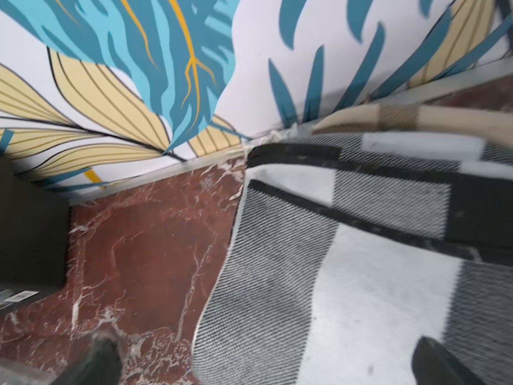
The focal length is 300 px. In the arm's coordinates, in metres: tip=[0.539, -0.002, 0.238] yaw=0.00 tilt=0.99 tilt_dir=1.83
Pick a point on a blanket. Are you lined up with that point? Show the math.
Blanket: pixel (377, 288)
Spot straight below the gripper: (331, 353)
Offset right in the picture ~ 0.033 m
Offset up in the picture ~ 0.033 m
Picture right, in the arm's axes = (cos(yaw), sin(yaw)) = (cos(0.00), sin(0.00)) = (1.000, 0.000)
Picture up, in the arm's axes = (-sin(yaw), cos(yaw)) = (0.000, 1.000)
Move = offset right * picture right + offset up * picture up = 0.033 * (1.000, 0.000) + 0.033 * (0.000, 1.000) = (0.033, 0.033) m
New position = tip + move = (0.539, -0.002) + (0.033, 0.033) = (0.572, 0.031) m
Distance to move = sqrt(0.033**2 + 0.033**2) = 0.047 m
Lined up (within 0.02 m)? 0.047 >= 0.02, so no
